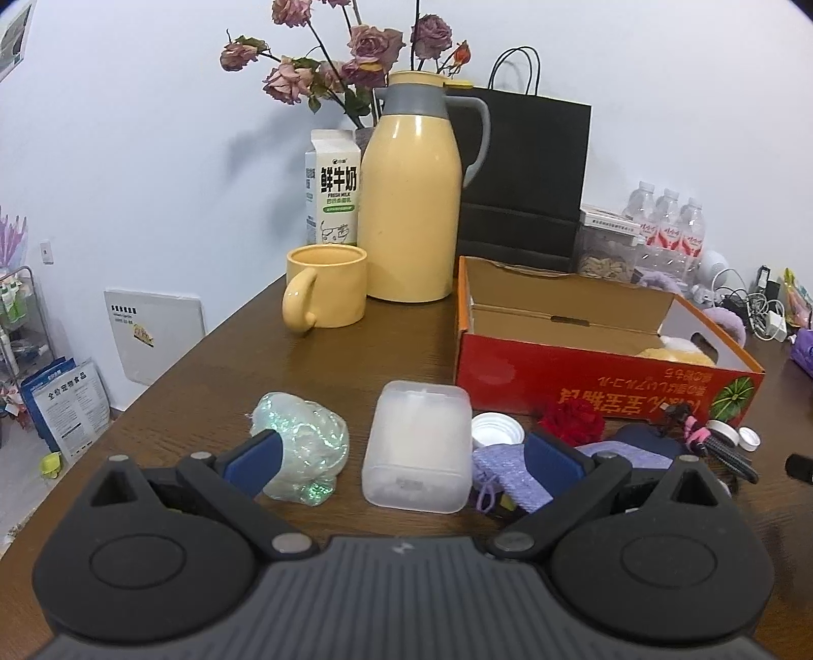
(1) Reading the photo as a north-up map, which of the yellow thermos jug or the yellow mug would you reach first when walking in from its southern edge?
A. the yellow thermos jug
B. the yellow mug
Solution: B. the yellow mug
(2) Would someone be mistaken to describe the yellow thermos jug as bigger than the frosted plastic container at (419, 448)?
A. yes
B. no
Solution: B. no
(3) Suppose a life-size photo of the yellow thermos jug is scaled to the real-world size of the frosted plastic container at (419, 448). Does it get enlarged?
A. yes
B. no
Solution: B. no
